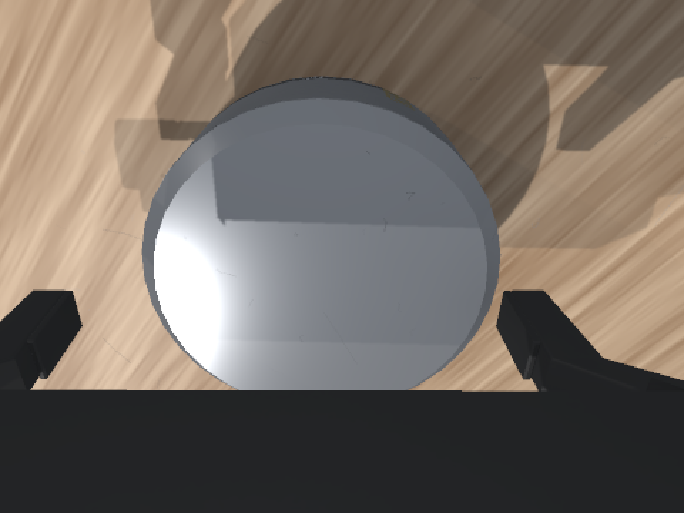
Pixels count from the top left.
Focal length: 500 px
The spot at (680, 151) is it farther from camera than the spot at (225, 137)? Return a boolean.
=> true
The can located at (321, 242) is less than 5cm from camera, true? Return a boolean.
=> false
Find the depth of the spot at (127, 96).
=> Roughly 12.8cm.
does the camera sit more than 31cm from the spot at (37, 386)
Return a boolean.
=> false
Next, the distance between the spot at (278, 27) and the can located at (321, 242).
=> roughly 5.5cm
